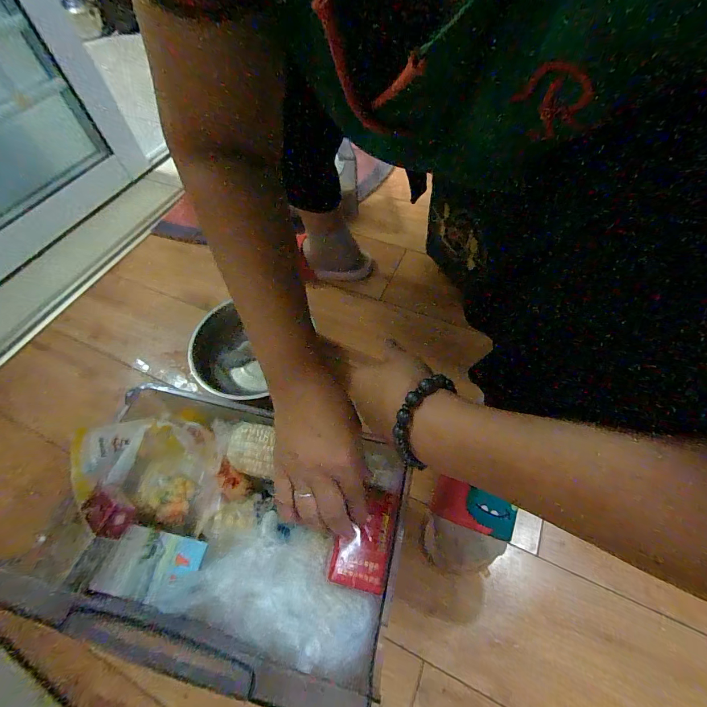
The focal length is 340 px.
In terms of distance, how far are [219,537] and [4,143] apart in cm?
88.5

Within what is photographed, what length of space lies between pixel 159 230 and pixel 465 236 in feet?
2.25

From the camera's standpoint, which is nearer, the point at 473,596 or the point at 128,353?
the point at 473,596

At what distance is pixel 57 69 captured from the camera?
2.295 feet

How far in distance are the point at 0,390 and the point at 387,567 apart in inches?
29.53

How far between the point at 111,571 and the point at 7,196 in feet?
2.69

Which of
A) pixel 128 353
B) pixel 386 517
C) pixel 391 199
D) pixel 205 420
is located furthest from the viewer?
pixel 391 199

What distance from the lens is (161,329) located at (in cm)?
67.7

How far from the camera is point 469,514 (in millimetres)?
435

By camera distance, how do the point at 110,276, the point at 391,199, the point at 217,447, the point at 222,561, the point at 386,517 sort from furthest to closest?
the point at 391,199
the point at 110,276
the point at 217,447
the point at 386,517
the point at 222,561

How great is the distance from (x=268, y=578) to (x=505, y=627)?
317mm

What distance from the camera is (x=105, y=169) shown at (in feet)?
2.73

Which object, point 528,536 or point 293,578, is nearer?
point 293,578

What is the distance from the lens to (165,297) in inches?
28.40

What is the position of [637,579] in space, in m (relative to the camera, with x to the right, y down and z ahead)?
(0.358, 0.286, 0.433)

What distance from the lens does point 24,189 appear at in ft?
2.37

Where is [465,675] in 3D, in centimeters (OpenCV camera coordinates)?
(12.8, 36.9, 39.3)

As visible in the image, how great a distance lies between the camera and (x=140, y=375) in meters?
0.61

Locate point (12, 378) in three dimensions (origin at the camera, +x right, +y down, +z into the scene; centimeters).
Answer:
(-62.9, 4.7, 63.3)

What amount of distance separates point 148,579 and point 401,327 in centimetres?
55.4

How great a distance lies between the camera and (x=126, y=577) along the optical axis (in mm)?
305

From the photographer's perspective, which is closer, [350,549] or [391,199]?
[350,549]

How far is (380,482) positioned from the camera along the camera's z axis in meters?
0.34
